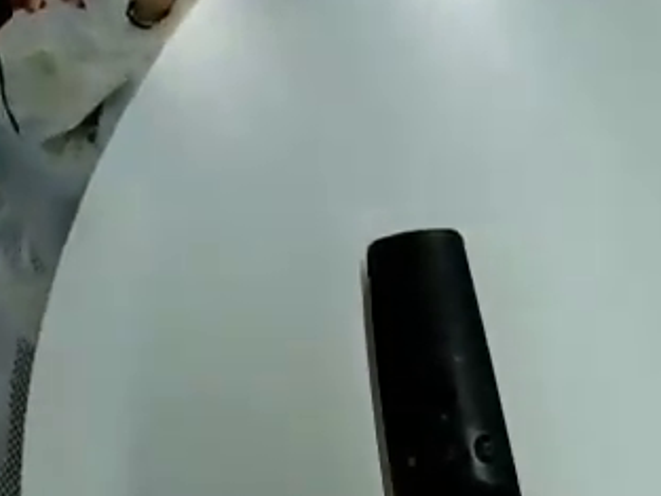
How much farther the surface at x=613, y=292 is than the surface at x=505, y=480 from the camera: 1.6 in.
From the surface at x=613, y=22 to the surface at x=505, y=480 it is 13.5 in.
The distance from the camera to the surface at x=613, y=22 is 10.6 in.
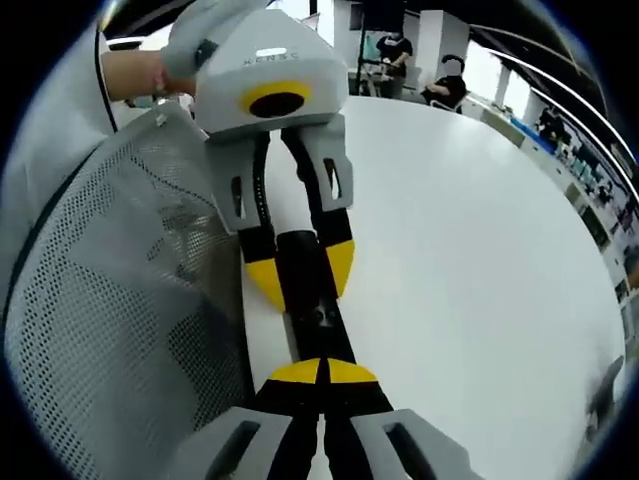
How much farther the surface at x=386, y=204 is than the surface at x=335, y=88 from the camera: 6.7 in.
From the surface at x=323, y=304 to the surface at x=288, y=323 it is 1.4 in.
The distance from the camera to the surface at x=362, y=271 is 7.3 in.
